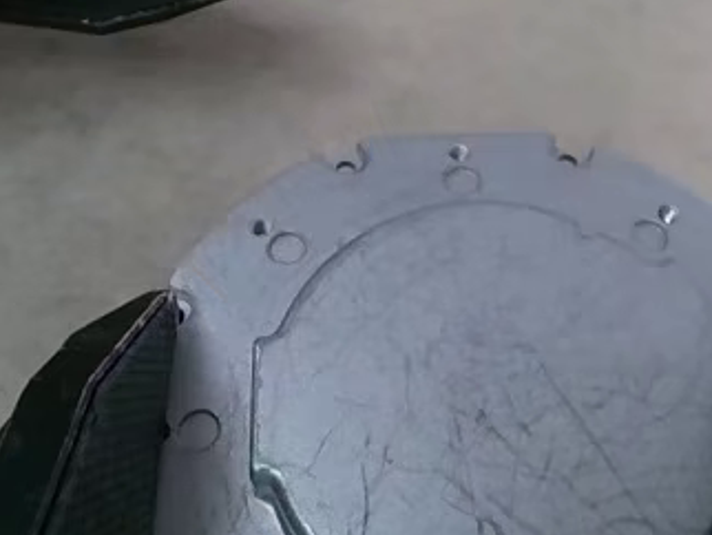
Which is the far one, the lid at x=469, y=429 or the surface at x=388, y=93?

the surface at x=388, y=93

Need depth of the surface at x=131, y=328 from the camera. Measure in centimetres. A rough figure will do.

9 centimetres

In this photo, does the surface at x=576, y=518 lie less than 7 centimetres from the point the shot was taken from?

no

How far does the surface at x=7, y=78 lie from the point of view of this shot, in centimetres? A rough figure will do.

17 centimetres

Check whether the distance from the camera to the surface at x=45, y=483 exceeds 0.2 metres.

no

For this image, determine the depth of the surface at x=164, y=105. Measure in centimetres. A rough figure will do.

16 centimetres

